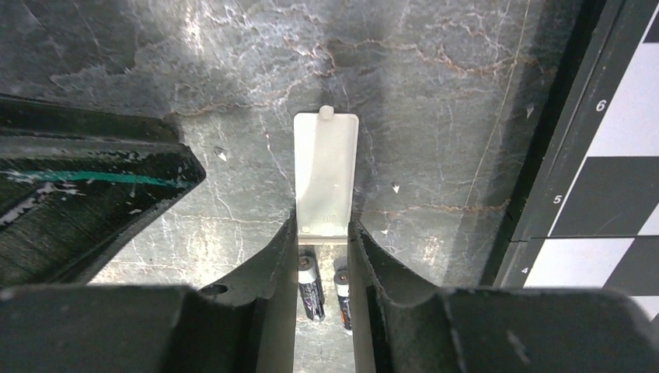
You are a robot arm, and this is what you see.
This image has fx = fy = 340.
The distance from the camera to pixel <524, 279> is 145 mm.
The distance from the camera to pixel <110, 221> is 87 mm.
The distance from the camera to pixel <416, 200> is 147 mm.
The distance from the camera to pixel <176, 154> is 95 mm.
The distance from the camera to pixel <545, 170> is 113 mm.
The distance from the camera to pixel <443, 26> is 108 mm.
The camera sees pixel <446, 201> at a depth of 147 mm.
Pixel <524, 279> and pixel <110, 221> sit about 157 mm from each other.
